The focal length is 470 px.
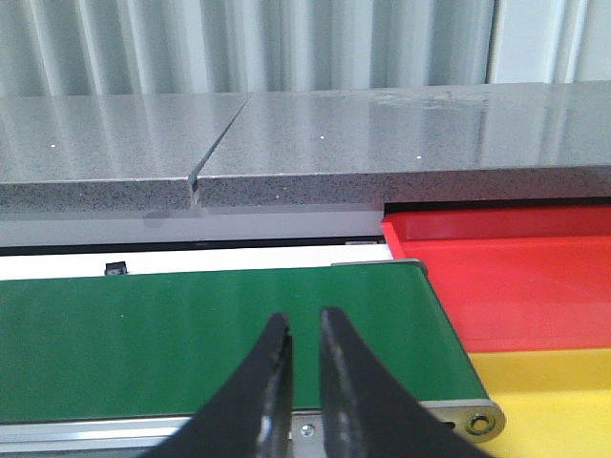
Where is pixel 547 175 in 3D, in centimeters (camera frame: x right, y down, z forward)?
(25.7, -4.7, 50.7)

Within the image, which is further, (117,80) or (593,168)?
(117,80)

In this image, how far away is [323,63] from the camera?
100.8 cm

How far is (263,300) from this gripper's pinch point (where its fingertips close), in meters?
0.228

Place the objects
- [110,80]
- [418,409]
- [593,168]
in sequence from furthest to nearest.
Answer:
[110,80], [593,168], [418,409]

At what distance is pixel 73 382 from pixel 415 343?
203 mm

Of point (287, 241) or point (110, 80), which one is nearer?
point (287, 241)

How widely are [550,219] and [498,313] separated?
0.584ft

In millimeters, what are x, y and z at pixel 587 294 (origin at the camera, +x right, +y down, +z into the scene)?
(264, 72, 446)

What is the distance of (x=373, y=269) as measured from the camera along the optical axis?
373mm

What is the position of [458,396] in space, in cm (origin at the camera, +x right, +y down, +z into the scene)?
(8.0, 9.4, 25.0)

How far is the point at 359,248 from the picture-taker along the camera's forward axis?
54.9cm

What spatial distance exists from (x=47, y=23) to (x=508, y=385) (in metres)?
1.039

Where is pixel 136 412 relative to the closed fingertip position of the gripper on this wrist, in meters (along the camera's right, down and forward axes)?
(-0.092, 0.071, 0.132)

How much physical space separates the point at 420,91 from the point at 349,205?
519 mm

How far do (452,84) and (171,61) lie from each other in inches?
23.69

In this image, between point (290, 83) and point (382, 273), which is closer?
point (382, 273)

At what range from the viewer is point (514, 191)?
515mm

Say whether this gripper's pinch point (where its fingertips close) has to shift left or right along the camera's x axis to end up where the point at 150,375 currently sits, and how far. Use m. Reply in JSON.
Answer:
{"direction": "left", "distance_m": 0.093}

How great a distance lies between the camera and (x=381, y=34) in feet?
3.191

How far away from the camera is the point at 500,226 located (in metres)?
0.542

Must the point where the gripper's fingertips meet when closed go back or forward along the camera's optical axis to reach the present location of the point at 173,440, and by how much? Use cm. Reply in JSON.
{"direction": "back", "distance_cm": 5.1}

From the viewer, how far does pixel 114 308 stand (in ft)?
1.106

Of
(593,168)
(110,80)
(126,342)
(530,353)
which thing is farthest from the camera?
(110,80)

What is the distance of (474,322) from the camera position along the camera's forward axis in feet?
1.349

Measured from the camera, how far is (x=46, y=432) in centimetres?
24.4

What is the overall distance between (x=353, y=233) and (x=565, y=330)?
243 millimetres
